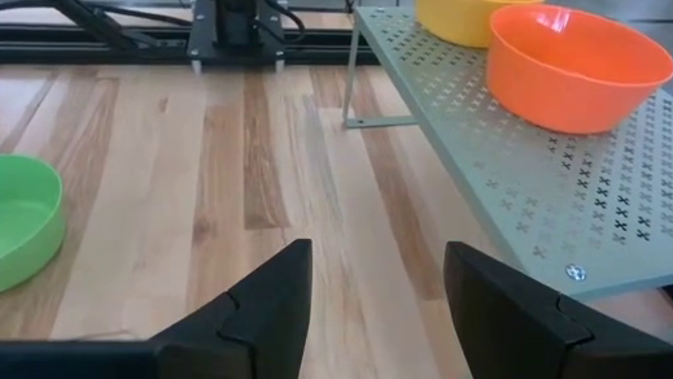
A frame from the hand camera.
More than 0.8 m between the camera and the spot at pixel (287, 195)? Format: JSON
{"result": false}
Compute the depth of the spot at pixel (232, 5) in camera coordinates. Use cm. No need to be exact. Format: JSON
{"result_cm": 52}
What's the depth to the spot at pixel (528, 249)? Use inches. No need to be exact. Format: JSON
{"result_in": 8}
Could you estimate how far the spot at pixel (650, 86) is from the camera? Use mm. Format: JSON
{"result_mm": 238}
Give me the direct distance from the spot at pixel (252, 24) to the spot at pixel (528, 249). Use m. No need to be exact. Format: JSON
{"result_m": 0.46}
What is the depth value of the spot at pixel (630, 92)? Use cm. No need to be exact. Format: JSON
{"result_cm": 24}
